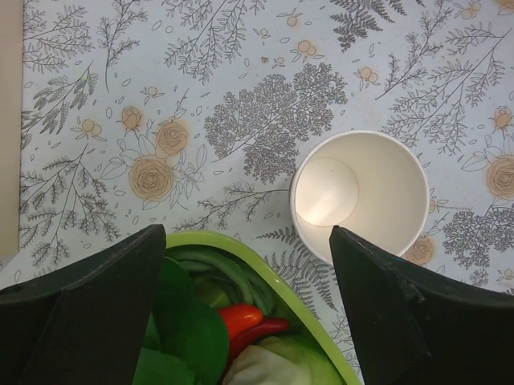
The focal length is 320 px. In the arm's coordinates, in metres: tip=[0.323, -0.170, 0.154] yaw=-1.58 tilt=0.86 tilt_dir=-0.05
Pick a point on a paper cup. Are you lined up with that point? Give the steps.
Paper cup: pixel (361, 182)
Where the gripper would land if it went straight down: (242, 212)
Offset right in the image ≈ 0.104 m
Offset up in the image ≈ 0.027 m
Image right, in the arm's axes = (cos(yaw), sin(yaw)) = (cos(-1.58), sin(-1.58)) = (-0.009, -1.000)
Image up, in the arm's axes = (-sin(yaw), cos(yaw)) = (1.000, -0.009)
Move = offset right × image right + offset up × image up = 0.104 × (-0.009, -1.000) + 0.027 × (1.000, -0.009) = (0.026, -0.104) m
Goal = tip + move = (0.323, -0.170) + (0.026, -0.104) = (0.349, -0.274) m
Length of the move = √(0.026² + (-0.104)²) = 0.107 m
Lined up (within 0.02 m)? 0.107 ≥ 0.02, so no
